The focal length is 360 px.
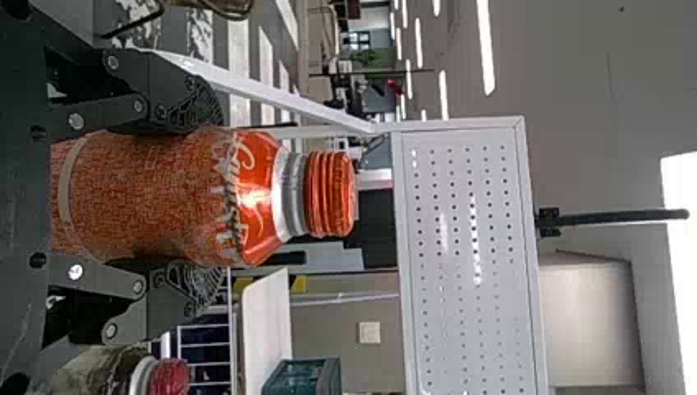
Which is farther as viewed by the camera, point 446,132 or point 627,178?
point 627,178

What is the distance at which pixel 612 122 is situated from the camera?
7.125 ft

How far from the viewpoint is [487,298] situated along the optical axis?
0.50 metres

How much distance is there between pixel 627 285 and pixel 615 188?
1.880ft

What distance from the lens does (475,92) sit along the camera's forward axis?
14.468 feet

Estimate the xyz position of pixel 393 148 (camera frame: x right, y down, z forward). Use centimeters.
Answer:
(6.4, -6.7, 51.0)

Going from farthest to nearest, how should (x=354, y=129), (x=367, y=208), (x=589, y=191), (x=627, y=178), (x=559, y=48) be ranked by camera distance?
(x=559, y=48) → (x=589, y=191) → (x=627, y=178) → (x=367, y=208) → (x=354, y=129)

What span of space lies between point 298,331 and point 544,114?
2547 mm

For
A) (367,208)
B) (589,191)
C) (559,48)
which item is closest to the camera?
(367,208)

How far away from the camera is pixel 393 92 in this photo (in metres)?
7.32

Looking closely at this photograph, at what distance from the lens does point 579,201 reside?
2.48 m

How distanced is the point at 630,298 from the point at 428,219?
2.20 metres

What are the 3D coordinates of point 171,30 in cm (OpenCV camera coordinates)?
(-113.6, -106.4, 226.7)

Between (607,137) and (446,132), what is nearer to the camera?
(446,132)

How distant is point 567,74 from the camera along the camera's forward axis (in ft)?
8.56

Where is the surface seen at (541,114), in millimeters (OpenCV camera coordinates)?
(1617, -684, 2965)

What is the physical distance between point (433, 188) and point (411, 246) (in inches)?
3.41

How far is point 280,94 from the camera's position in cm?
37.2

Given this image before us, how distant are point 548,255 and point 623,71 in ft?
3.92

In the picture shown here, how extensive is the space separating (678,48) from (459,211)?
204.0 cm

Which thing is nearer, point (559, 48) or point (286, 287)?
point (286, 287)

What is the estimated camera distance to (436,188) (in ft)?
1.65

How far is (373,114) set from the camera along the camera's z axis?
24.115 feet
